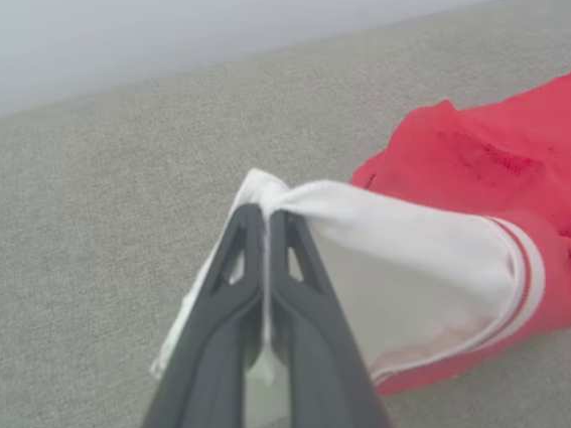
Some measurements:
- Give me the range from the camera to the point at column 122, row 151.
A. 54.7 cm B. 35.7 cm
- B. 35.7 cm
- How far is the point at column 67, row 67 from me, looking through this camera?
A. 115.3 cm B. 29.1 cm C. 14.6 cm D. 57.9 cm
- D. 57.9 cm
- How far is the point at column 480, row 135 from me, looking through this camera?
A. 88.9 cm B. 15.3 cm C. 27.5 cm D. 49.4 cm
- C. 27.5 cm
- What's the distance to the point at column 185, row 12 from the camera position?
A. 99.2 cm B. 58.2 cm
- B. 58.2 cm
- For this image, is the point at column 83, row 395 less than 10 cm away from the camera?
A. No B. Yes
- A. No
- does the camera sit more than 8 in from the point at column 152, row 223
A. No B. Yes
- B. Yes
